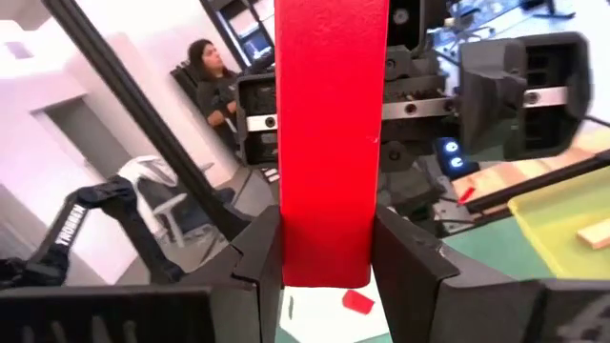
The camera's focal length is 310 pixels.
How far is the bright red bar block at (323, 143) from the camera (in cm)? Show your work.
True size ~ 2.9 cm
Endpoints: (278, 143), (378, 143)
Size in the image = 378 - 278 = 100 px
Depth = focal length * true size / size in the image = 310 * 2.9 / 100 = 9.0 cm
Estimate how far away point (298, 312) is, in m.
0.585
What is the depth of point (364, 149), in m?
0.091
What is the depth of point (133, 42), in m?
3.998
